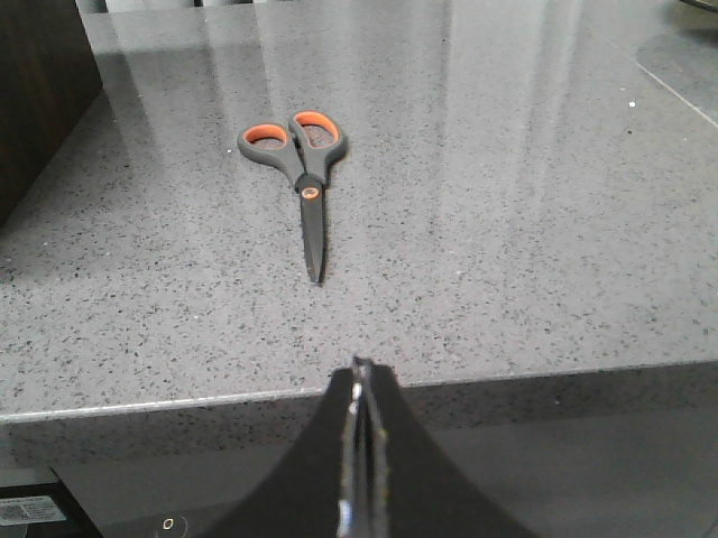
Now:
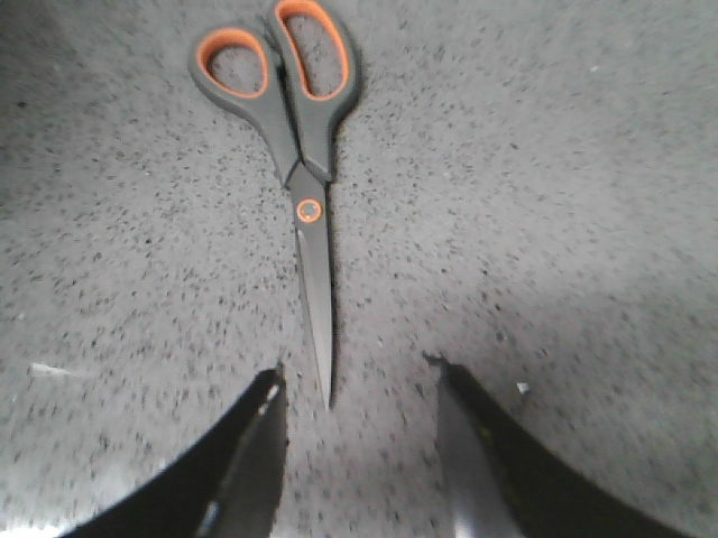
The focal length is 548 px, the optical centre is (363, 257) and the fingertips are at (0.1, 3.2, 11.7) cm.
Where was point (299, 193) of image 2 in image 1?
[303, 186]
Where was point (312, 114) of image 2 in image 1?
[314, 154]
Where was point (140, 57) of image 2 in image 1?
[206, 145]
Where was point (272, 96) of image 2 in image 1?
[289, 147]
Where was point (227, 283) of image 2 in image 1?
[252, 233]
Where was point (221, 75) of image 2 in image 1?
[257, 145]
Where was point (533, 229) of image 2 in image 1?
[463, 203]
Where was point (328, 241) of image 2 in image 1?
[322, 209]
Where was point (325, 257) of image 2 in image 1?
[320, 214]
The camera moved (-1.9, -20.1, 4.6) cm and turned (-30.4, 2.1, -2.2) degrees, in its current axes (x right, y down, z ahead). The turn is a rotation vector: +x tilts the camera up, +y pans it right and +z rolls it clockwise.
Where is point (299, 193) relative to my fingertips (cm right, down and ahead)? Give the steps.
Match in image 1: (303, 186)
Lens distortion: small
Corrected for the turn = (303, 186) rotated by (30.4, -2.1, 2.2) degrees = (274, -173)
Disparity in y = -173 - 193 = -366 px
Pixels from centre = -173 - 257 = -430 px
Depth = (focal length * move down - pixels from centre * move ahead) / disparity = (548 * (-20.1) - (-430) * 4.6) / (-366) = (-11014.8 - (-1978)) / (-366) = -9036.8 / (-366) = 24.7 cm
Right of the camera = (x - centre x) * depth / focal length = (299 - 363) * 24.7 / 548 = -2.9 cm
Down from the camera = (y - centre y) * depth / focal length = (193 - 257) * 24.7 / 548 = -2.9 cm
From the fingertips = (right, down, depth) - fingertips = (-2.9, -2.9, 24.7) - (0.1, 3.2, 11.7) = (-3.0, -6.1, 13.0) cm
Between the fingers? no
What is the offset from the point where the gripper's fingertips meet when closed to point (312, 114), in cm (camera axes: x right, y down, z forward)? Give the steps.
Match in image 1: (314, 154)
Lens distortion: small
Corrected for the turn = (314, 154) rotated by (30.4, -2.1, 2.2) degrees = (287, -225)
Disparity in y = -225 - 114 = -339 px
Pixels from centre = -225 - 257 = -482 px
Depth = (focal length * move down - pixels from centre * move ahead) / disparity = (548 * (-20.1) - (-482) * 4.6) / (-339) = (-11014.8 - (-2217.2)) / (-339) = -8797.6 / (-339) = 26.0 cm
Right of the camera = (x - centre x) * depth / focal length = (312 - 363) * 26.0 / 548 = -2.4 cm
Down from the camera = (y - centre y) * depth / focal length = (114 - 257) * 26.0 / 548 = -6.8 cm
From the fingertips = (right, down, depth) - fingertips = (-2.4, -6.8, 26.0) - (0.1, 3.2, 11.7) = (-2.5, -10.0, 14.3) cm
Between the fingers? no
